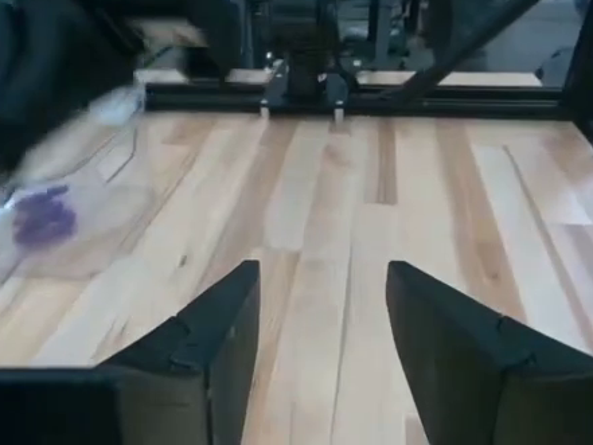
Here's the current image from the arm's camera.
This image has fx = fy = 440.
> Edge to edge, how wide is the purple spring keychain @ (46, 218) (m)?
0.058 m.
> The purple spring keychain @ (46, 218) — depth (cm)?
44.5 cm.
